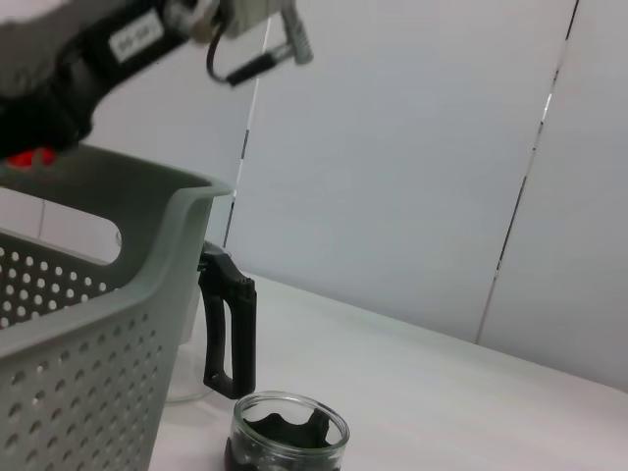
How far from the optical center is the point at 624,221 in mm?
758

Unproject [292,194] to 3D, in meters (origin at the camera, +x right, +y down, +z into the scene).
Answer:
(-0.022, -0.066, 0.870)

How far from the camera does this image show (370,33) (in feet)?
2.653

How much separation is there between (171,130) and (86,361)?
700 millimetres

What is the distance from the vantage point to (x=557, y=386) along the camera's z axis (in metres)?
0.723

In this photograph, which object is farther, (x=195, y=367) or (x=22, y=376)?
(x=195, y=367)

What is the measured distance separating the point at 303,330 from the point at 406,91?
351 mm

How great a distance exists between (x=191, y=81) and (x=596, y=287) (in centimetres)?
61.0

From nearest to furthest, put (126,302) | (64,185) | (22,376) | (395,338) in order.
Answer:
(22,376), (126,302), (64,185), (395,338)

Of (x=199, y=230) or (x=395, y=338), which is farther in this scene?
(x=395, y=338)

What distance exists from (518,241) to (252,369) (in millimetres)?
477

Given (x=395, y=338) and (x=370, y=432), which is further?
(x=395, y=338)

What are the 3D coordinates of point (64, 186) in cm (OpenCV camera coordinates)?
(-13.6, -3.0, 33.6)

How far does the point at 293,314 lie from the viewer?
0.752m

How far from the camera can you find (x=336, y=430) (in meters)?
0.394

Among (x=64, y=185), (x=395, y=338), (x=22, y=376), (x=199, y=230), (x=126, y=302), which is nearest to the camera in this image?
(x=22, y=376)

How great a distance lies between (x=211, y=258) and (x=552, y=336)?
0.540 metres

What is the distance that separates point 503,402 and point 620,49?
45.3cm

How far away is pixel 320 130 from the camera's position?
2.773 ft

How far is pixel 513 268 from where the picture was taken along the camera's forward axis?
2.631ft

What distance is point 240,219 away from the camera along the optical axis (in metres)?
0.897

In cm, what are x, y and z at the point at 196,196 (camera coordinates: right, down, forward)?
(-4.5, -1.7, 24.1)

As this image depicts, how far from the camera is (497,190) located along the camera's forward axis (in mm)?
794
